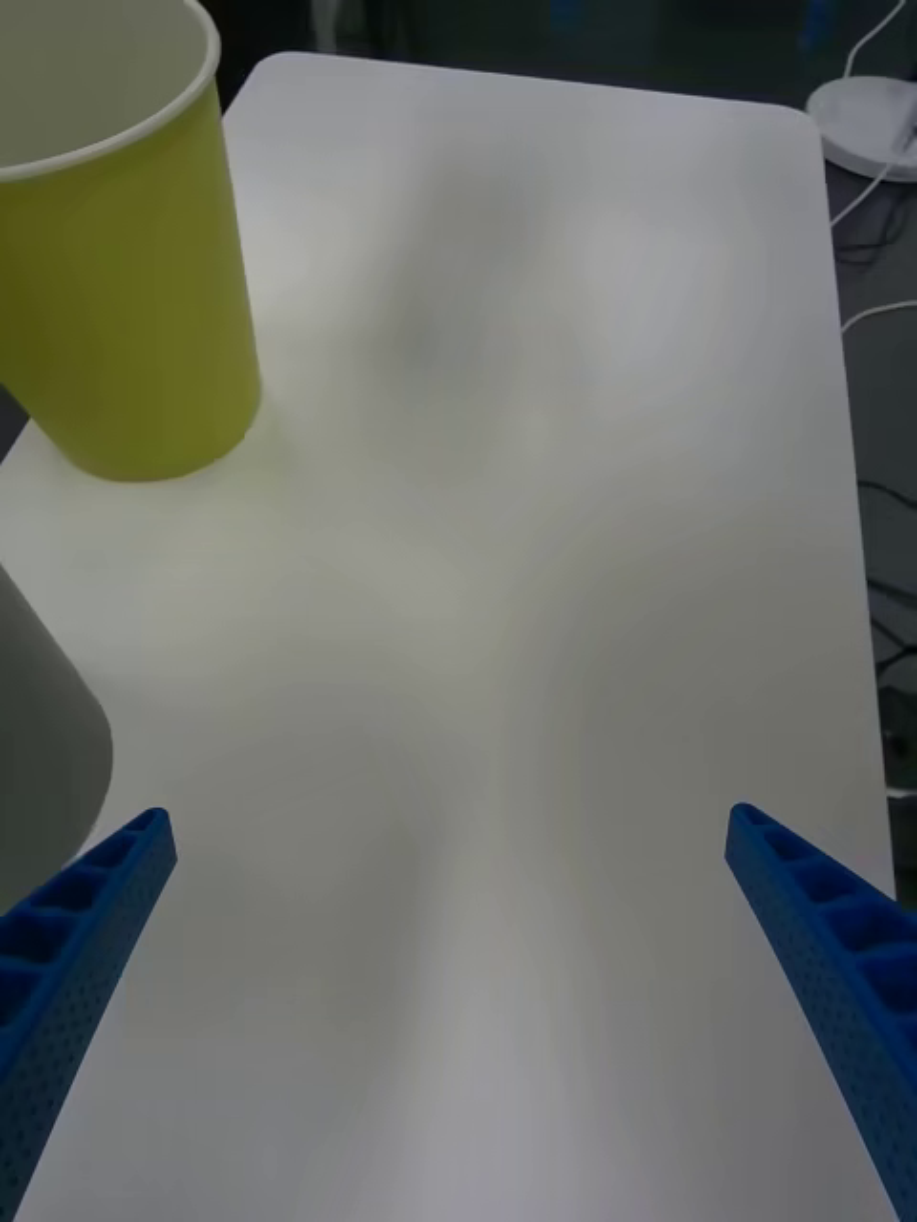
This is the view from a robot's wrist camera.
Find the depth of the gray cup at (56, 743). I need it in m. 0.346m
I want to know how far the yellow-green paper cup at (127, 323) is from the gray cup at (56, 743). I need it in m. 0.226m
